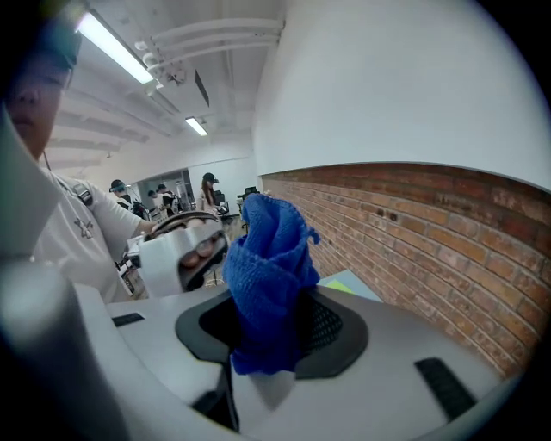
Question: How much distance separates the camera from the cloth near (270, 276)?
Answer: About 75 mm

Question: At what distance from the camera does point (209, 133) appear?
Answer: About 3420 mm

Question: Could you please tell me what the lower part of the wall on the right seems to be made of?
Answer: It seems to be made of brick.

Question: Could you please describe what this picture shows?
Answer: A fisheye view shows a gripper holding a bunched-up blue cloth, with a person in a light top at the left and other people farther back in a white-ceilinged room.

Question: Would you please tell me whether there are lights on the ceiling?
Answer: Yes, there are.

Question: Say the depth of point (221, 300).
Answer: About 68 mm

